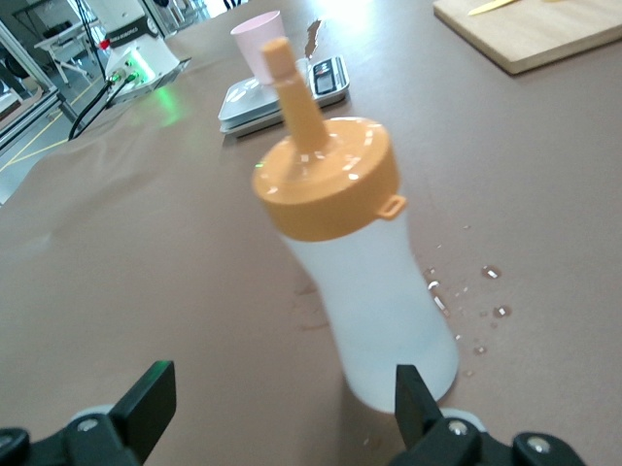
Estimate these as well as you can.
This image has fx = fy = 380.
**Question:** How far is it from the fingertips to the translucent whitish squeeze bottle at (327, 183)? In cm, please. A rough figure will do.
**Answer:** 9

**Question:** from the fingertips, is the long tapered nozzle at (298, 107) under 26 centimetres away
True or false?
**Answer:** true

